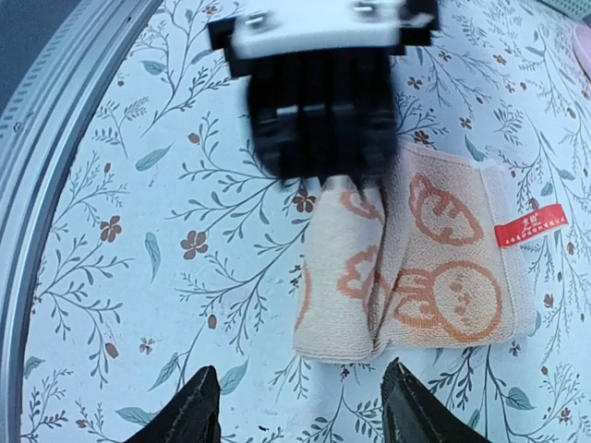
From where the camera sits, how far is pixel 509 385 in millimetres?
159

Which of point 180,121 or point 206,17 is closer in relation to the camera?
point 180,121

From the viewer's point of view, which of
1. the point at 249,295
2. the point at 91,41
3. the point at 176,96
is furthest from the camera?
the point at 91,41

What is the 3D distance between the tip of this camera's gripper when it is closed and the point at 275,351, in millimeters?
78

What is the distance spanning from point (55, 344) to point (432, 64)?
14.89 inches

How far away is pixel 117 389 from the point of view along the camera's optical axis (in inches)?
6.00

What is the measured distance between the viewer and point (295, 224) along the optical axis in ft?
0.631

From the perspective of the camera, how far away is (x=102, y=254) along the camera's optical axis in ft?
0.592

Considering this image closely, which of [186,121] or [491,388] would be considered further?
[186,121]

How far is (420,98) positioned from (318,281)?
0.590ft

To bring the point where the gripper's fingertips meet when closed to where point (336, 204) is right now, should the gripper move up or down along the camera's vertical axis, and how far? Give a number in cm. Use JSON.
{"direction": "up", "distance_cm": 6.0}

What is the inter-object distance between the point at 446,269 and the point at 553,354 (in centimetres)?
12.5

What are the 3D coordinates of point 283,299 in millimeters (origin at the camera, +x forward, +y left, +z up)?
(177, 8, -46)

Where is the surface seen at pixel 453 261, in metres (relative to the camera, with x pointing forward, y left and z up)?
(0.171, -0.094, -0.025)

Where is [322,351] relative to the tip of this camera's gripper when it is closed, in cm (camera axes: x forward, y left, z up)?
(3.9, -1.0, -0.7)

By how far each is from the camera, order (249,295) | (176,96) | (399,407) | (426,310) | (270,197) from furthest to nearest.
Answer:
(176,96) > (270,197) > (249,295) > (426,310) > (399,407)

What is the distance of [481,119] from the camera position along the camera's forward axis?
0.229 m

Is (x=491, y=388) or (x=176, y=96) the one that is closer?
(x=491, y=388)

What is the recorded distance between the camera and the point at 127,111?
21.9 cm

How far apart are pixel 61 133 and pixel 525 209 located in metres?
0.388

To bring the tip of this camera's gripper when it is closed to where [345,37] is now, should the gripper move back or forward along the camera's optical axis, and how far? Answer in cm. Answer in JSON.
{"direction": "back", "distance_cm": 3.4}

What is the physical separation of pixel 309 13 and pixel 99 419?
232 millimetres

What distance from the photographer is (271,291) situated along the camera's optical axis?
178 mm

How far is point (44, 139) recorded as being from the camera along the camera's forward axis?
0.687 ft

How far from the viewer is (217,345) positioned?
166 mm

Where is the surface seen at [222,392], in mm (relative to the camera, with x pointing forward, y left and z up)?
(157, 42, -98)

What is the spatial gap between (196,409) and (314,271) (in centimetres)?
8.9
